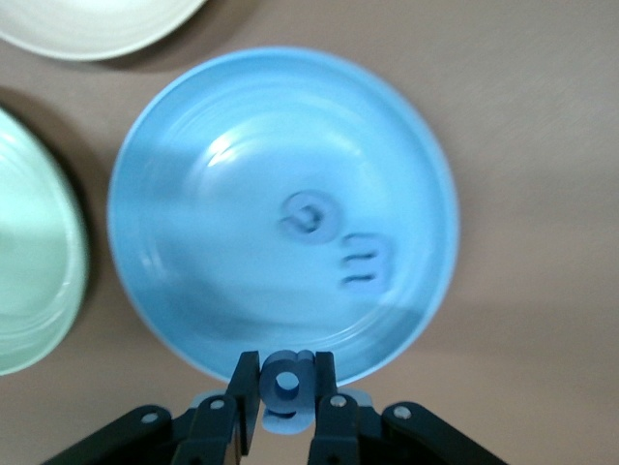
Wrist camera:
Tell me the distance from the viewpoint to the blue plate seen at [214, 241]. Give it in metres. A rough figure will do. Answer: I'd estimate 0.23 m.
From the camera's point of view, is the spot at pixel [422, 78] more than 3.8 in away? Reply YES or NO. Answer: YES.
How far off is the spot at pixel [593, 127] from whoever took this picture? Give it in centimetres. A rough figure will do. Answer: Around 20 cm.
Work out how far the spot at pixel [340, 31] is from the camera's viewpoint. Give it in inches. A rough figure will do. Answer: Depth: 8 in.
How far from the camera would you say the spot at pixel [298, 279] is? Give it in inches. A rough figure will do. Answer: The spot at pixel [298, 279] sits about 9 in away.
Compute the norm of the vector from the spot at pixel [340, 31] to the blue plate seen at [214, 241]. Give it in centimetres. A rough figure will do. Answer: I get 14 cm.
